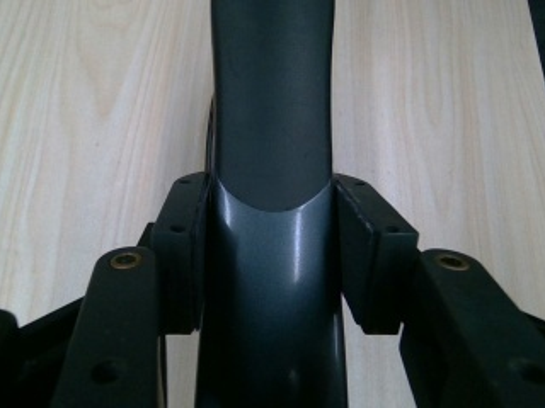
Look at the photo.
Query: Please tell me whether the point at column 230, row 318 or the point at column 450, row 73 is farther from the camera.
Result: the point at column 450, row 73
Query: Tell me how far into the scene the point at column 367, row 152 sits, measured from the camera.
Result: 19.6 cm
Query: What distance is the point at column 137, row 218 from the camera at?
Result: 17.7 cm
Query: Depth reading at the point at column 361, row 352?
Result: 16.6 cm
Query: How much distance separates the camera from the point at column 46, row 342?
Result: 6.5 cm
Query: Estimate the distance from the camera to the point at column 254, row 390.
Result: 9.0 cm
